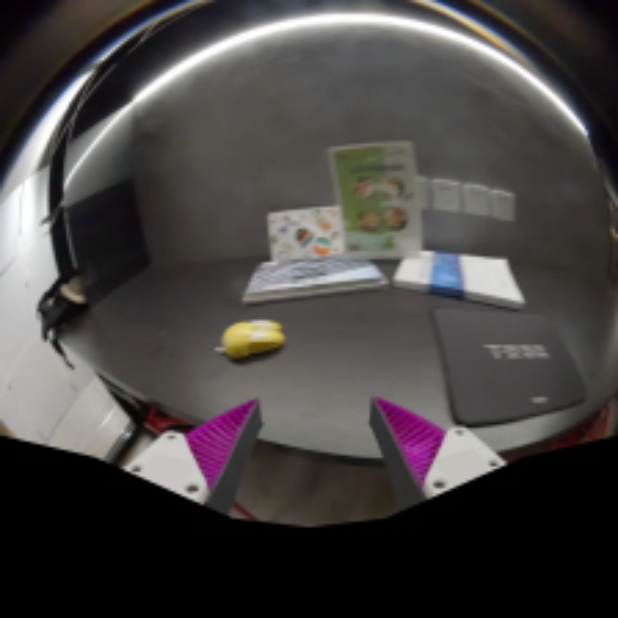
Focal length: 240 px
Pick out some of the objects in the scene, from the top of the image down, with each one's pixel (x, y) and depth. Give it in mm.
green book: [382, 219], 578 mm
white patterned card: [296, 233], 688 mm
white and blue book: [329, 274], 566 mm
white and blue book: [486, 280], 435 mm
yellow computer mouse: [244, 340], 338 mm

